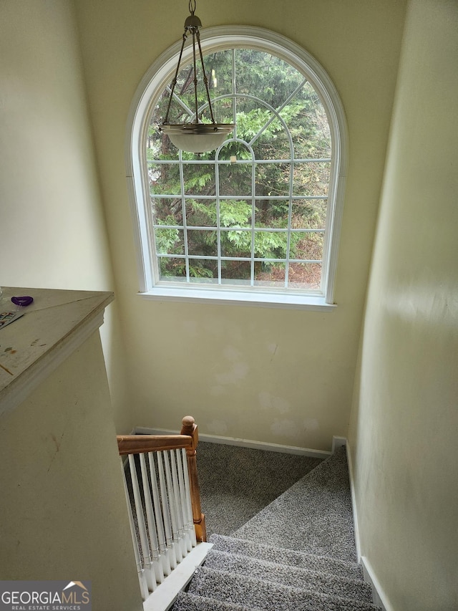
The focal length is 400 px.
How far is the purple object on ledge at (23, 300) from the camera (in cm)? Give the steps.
Opposite edges: (11, 301), (33, 300)
Real size: about 5.9 cm
Size in the image = sqrt((33 - 11)^2 + (301 - 300)^2) = 22 px
Depth = focal length * real size / size in the image = 400 * 5.9 / 22 = 107.3 cm
